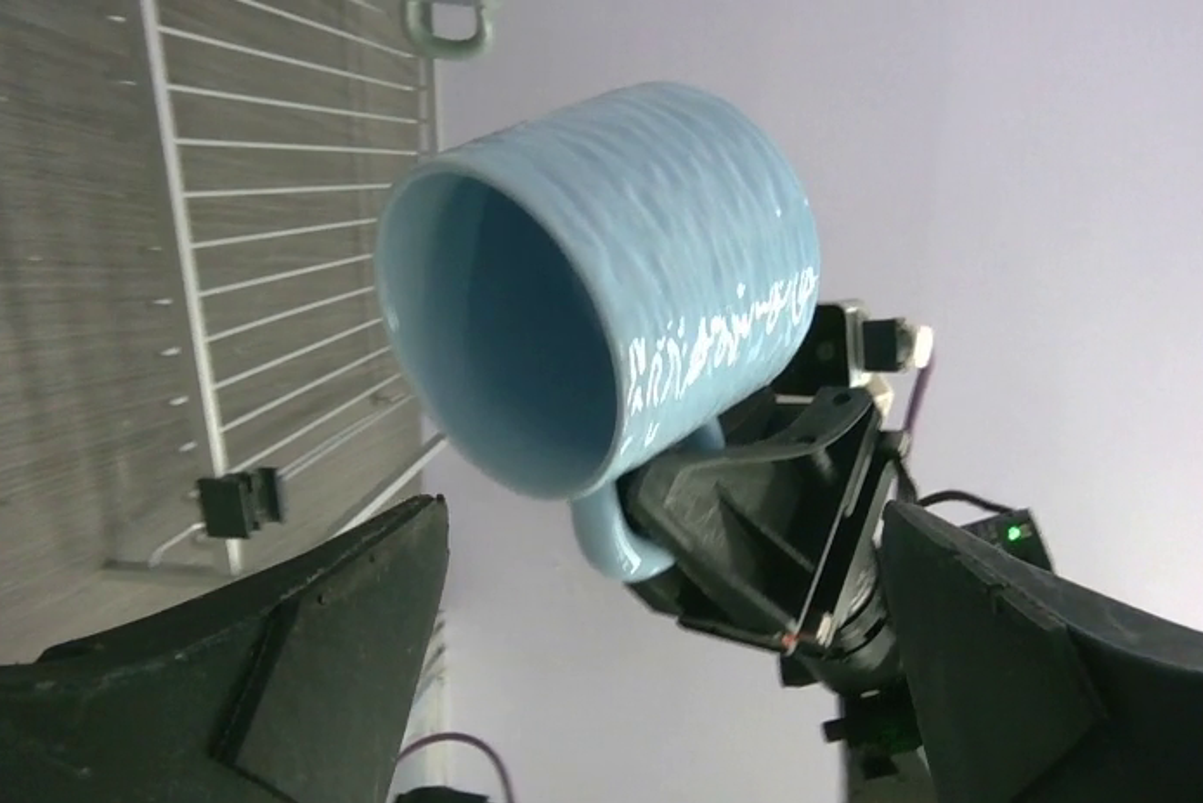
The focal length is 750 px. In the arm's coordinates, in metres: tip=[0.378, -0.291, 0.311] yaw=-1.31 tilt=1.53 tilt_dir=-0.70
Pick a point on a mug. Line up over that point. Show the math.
Mug: pixel (598, 295)
Where the gripper would land: left of the image
Offset right in the image ≈ 0.022 m
Offset up in the image ≈ 0.040 m
Image right, in the arm's axes = (cos(yaw), sin(yaw)) = (cos(-1.31), sin(-1.31)) = (0.258, -0.966)
Image up, in the arm's axes = (-sin(yaw), cos(yaw)) = (0.966, 0.258)
Move = offset right × image right + offset up × image up = 0.022 × (0.258, -0.966) + 0.040 × (0.966, 0.258) = (0.044, -0.011) m
Goal = tip + move = (0.378, -0.291) + (0.044, -0.011) = (0.422, -0.302) m
Length of the move = √(0.044² + (-0.011)²) = 0.045 m
Lined up already (within 0.02 m)? 0.045 ≥ 0.02, so no
